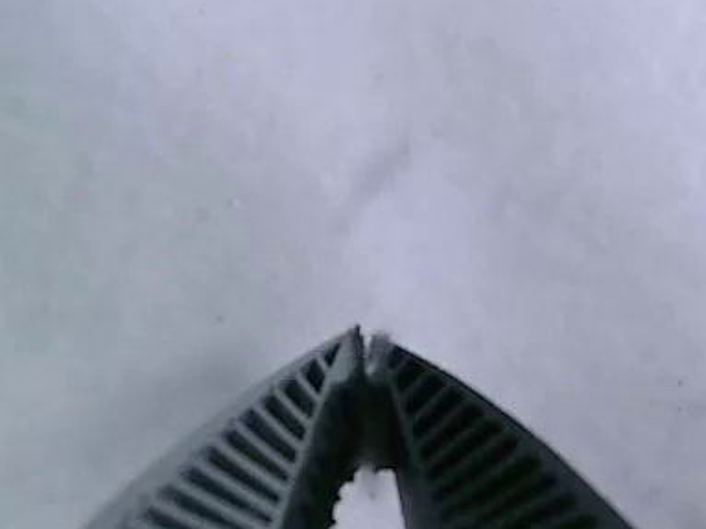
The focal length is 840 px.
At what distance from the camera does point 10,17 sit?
0.133 metres

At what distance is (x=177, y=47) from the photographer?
13.4cm

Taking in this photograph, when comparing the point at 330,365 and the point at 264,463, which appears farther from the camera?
the point at 330,365

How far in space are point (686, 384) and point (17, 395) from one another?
0.110 meters

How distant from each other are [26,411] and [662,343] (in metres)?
0.105

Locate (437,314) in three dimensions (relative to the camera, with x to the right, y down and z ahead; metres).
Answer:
(0.014, 0.008, 0.139)

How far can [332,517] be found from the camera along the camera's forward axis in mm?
111

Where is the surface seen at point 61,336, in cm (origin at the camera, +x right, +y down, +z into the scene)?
(-4.7, 1.1, 13.9)

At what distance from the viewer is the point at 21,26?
134 millimetres

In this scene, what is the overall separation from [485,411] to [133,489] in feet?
0.146

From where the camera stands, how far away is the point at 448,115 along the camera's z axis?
0.446 feet

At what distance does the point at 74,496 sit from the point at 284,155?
2.54 inches

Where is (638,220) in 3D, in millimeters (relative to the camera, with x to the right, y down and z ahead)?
(48, -7, 138)

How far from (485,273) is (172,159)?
54 mm

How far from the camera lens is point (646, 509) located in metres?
0.143

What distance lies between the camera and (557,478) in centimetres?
10.0

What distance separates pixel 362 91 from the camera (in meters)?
0.135

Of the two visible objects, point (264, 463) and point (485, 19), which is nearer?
point (264, 463)

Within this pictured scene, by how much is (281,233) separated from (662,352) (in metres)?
0.067

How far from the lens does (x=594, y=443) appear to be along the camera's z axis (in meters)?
0.141

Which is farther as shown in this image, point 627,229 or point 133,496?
point 627,229
